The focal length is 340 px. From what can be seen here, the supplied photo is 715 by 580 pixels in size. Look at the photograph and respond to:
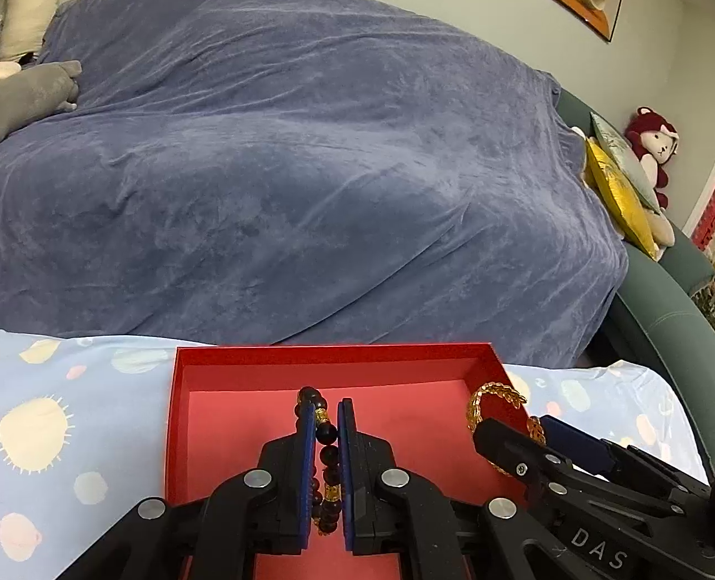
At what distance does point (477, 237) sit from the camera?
73.4 cm

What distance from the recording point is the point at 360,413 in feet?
0.809

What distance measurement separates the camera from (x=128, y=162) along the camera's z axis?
0.524 m

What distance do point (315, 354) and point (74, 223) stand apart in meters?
0.634

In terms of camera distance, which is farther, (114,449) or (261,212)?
(261,212)

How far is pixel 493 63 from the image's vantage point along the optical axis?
106.9 centimetres

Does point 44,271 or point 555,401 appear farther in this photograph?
point 44,271

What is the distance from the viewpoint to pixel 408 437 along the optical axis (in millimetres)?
240

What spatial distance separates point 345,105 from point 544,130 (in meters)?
0.810

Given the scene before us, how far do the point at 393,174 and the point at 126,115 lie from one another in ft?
2.307

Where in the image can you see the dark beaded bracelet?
[329, 474]

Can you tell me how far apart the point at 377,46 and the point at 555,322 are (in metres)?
0.978

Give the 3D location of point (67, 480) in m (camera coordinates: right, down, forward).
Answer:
(-0.185, 0.117, 0.135)

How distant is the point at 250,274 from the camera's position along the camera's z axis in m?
0.651

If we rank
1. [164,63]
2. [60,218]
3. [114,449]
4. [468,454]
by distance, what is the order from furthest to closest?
[164,63]
[60,218]
[468,454]
[114,449]

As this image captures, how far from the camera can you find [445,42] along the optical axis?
989 millimetres

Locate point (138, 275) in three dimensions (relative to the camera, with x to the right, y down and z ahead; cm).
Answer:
(-44.5, -4.0, 60.5)

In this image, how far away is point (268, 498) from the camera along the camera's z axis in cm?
6.8
